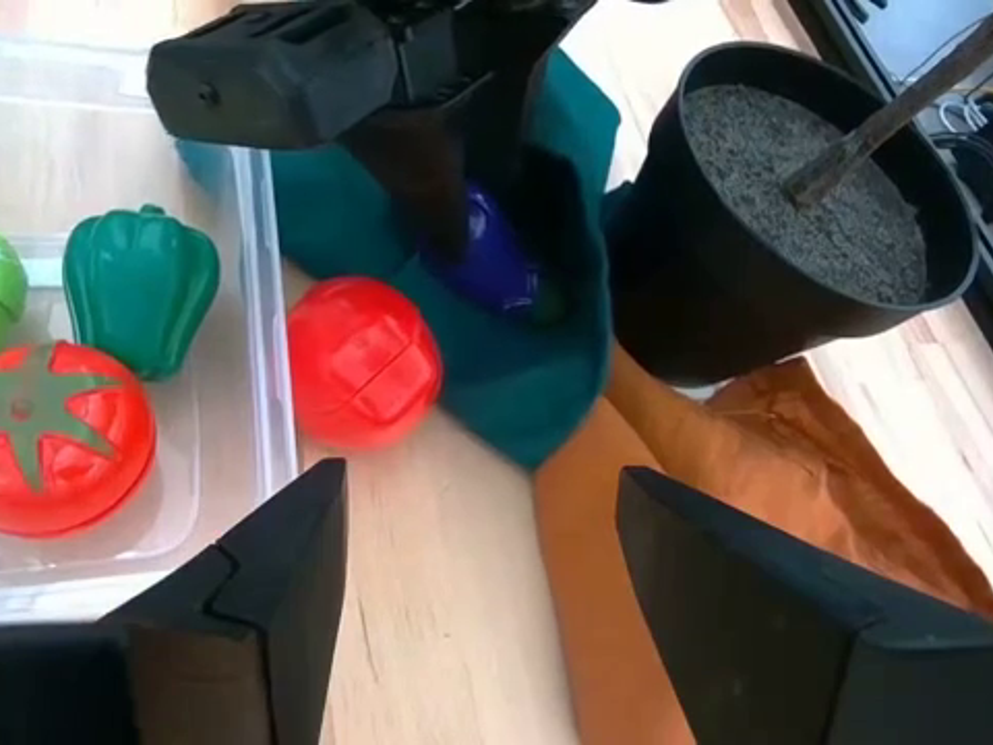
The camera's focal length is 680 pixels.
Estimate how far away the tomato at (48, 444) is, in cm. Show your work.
Physical size ≈ 5.2 cm
Edges: (48, 344), (48, 537)
Apparent size = 537 - 344 = 193 px
Depth = focal length * physical size / apparent size = 680 * 5.2 / 193 = 18.3 cm
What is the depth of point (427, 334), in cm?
22.3
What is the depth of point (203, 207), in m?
0.273
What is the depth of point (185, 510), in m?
0.222
